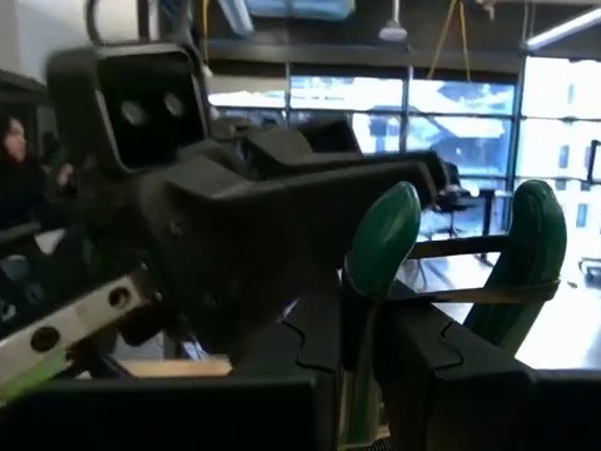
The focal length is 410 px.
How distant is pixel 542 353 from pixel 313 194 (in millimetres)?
2841

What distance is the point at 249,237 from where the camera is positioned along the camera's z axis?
0.12 metres

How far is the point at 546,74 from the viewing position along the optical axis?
14.367 feet

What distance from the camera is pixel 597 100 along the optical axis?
4.35m

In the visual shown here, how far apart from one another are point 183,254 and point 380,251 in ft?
0.19

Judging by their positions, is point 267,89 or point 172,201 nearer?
point 172,201

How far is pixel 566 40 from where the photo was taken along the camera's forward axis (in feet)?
14.04

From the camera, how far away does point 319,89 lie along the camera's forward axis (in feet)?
14.96

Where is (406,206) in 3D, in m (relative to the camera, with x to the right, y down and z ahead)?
(0.023, -0.004, 0.087)

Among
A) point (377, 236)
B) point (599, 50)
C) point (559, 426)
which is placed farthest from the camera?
point (599, 50)

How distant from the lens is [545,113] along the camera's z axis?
14.571 feet

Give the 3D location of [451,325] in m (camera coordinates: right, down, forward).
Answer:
(0.027, 0.018, 0.072)

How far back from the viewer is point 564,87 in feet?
14.36

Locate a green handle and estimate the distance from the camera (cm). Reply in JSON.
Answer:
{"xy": [378, 262], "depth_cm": 8.6}

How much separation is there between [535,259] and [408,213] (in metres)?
0.03

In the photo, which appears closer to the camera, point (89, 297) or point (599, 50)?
point (89, 297)

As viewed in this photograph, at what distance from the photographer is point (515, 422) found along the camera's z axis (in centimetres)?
3.8

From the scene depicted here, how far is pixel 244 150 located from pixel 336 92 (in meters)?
4.68
